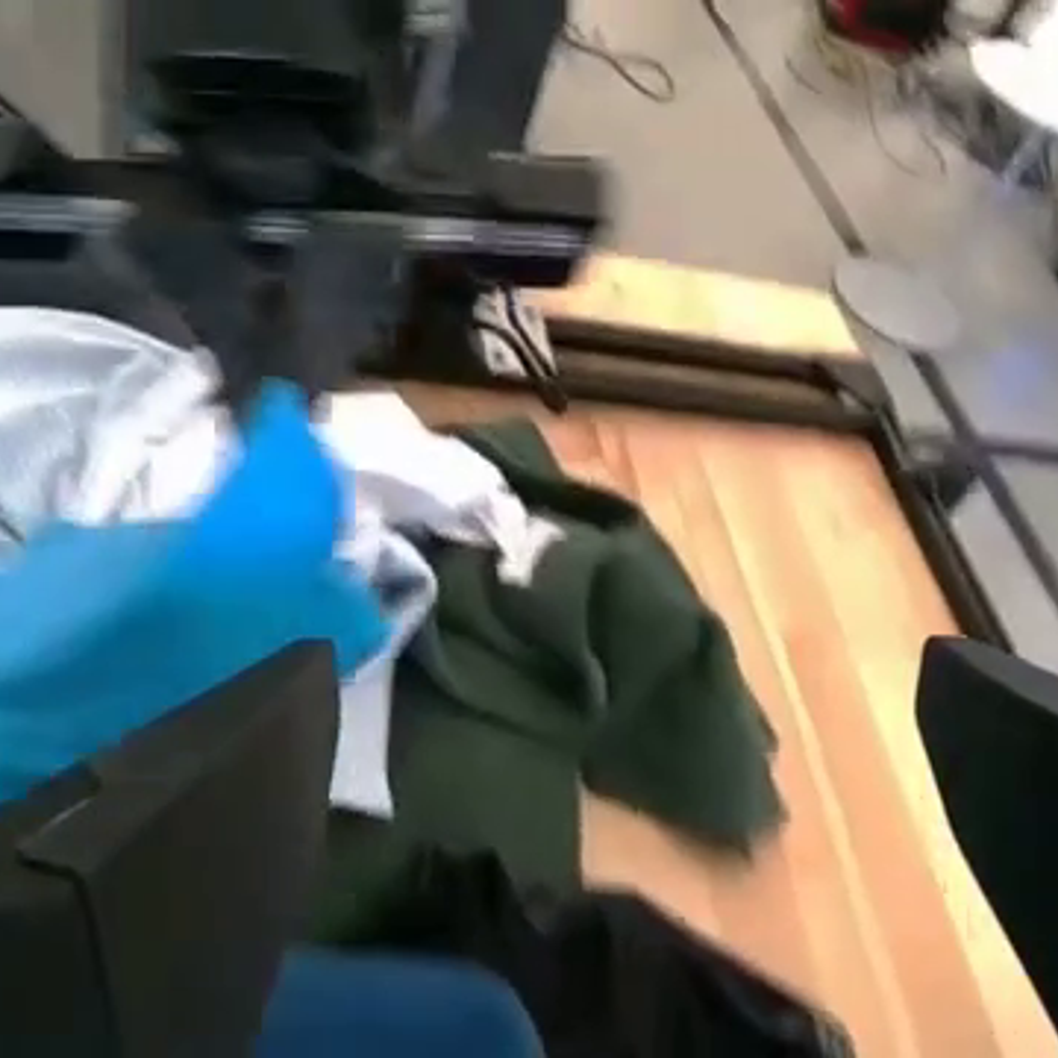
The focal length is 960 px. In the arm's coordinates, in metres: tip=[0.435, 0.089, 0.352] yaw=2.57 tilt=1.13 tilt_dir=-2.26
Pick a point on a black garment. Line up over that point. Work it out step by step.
Black garment: at (633, 988)
Spot straight below the gripper: (462, 983)
Offset right in the image: about 0.109 m
Offset up in the image: about 0.073 m
Image right, in the arm's axes = (cos(yaw), sin(yaw)) = (cos(2.57), sin(2.57)) = (-0.841, 0.541)
Image up, in the arm's axes = (-sin(yaw), cos(yaw)) = (-0.541, -0.841)
Move = offset right * image right + offset up * image up = 0.109 * (-0.841, 0.541) + 0.073 * (-0.541, -0.841) = (-0.131, -0.002) m
Goal = tip + move = (0.435, 0.089) + (-0.131, -0.002) = (0.304, 0.087) m
Distance to move = sqrt((-0.131)^2 + (-0.002)^2) = 0.131 m
Already lined up (within 0.02 m)? 0.131 >= 0.02, so no
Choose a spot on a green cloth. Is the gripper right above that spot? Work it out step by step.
Green cloth: at (565, 680)
Spot straight below the gripper: (462, 983)
Offset right in the image: about 0.076 m
Offset up in the image: about 0.208 m
Image right, in the arm's axes = (cos(yaw), sin(yaw)) = (cos(2.57), sin(2.57)) = (-0.841, 0.541)
Image up, in the arm's axes = (-sin(yaw), cos(yaw)) = (-0.541, -0.841)
Move = offset right * image right + offset up * image up = 0.076 * (-0.841, 0.541) + 0.208 * (-0.541, -0.841) = (-0.176, -0.134) m
Goal = tip + move = (0.435, 0.089) + (-0.176, -0.134) = (0.259, -0.045) m
Distance to move = sqrt((-0.176)^2 + (-0.134)^2) = 0.221 m
Lined up (within 0.02 m)? 0.221 >= 0.02, so no
